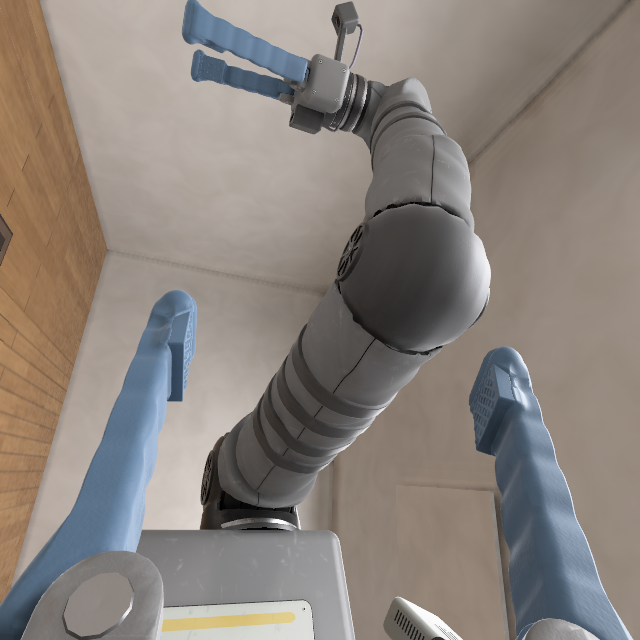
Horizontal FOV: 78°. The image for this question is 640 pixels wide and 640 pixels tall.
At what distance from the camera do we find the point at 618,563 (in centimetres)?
168.3

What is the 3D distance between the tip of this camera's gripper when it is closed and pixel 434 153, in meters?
0.190

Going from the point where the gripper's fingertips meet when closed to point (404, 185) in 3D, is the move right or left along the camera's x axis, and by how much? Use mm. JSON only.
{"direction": "right", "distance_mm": 50}

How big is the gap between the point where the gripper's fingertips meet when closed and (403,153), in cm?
19.2

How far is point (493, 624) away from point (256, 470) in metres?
2.569

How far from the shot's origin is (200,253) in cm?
468.8

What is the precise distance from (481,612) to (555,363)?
4.912 feet

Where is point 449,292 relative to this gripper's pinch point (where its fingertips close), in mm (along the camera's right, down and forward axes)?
(66, -29, 47)

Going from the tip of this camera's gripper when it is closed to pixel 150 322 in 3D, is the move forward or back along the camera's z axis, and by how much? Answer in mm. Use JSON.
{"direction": "back", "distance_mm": 28}

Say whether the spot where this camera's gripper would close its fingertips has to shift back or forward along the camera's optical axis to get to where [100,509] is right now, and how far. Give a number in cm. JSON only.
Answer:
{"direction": "back", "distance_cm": 10.0}

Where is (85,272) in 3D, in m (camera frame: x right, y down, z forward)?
(-2.384, -0.483, 3.978)

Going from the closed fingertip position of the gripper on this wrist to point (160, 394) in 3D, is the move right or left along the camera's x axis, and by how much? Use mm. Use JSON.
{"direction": "left", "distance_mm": 56}

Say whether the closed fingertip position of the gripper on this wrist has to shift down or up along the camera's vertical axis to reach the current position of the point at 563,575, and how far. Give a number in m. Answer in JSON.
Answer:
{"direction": "down", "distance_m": 0.039}

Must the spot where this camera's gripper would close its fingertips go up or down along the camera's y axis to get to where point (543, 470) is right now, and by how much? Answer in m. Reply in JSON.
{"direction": "down", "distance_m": 0.028}

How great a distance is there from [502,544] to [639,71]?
261.6 cm

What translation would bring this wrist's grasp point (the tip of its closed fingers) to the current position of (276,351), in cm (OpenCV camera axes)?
(-56.3, 38.9, 481.7)

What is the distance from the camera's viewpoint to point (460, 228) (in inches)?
9.26

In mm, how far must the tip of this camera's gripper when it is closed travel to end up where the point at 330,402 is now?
125

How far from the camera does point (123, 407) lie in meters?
0.103

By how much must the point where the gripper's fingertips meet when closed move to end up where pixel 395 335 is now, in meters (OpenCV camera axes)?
(0.039, -0.004, 0.065)
